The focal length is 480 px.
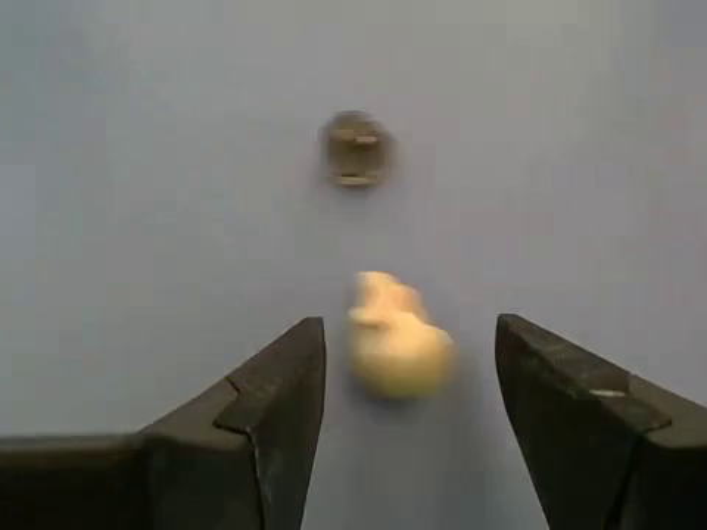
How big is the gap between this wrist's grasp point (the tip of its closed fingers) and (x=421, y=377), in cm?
0.7

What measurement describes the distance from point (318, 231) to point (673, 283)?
10.4 centimetres

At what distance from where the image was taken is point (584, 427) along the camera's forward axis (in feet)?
0.233

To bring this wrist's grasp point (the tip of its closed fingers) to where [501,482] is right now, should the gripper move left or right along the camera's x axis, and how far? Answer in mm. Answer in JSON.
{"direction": "right", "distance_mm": 22}

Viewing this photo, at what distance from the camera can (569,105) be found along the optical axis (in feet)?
0.559

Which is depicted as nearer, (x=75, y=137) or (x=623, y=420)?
(x=623, y=420)

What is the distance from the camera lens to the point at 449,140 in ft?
0.519

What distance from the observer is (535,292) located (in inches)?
5.27

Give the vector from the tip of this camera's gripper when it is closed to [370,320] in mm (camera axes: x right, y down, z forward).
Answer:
(-9, -6, 2)

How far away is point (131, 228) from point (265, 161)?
0.142 feet

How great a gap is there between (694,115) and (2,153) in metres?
0.232

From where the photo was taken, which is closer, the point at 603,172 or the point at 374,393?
the point at 374,393

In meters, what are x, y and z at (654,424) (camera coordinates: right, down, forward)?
(0.038, 0.020, 0.060)

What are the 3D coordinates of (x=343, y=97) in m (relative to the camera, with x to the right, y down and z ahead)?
(-0.003, -0.057, 0.164)

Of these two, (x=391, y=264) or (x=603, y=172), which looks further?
(x=603, y=172)

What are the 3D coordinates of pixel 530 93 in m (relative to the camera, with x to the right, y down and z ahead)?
(0.064, -0.062, 0.172)

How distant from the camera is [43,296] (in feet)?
0.407

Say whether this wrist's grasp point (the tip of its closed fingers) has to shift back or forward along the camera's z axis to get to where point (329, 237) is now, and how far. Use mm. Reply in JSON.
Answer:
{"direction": "forward", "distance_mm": 29}

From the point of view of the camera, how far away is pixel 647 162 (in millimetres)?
160

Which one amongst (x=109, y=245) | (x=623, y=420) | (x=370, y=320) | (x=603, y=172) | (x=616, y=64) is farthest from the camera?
(x=616, y=64)

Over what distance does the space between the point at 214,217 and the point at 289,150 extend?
0.032m

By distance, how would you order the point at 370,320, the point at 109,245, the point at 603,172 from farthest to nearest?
the point at 603,172 > the point at 109,245 > the point at 370,320

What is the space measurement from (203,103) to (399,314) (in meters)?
0.099

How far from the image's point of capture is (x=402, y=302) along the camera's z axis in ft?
0.381

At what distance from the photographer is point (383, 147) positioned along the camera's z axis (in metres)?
0.142

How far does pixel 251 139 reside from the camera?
153mm

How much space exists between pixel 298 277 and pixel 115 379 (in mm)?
51
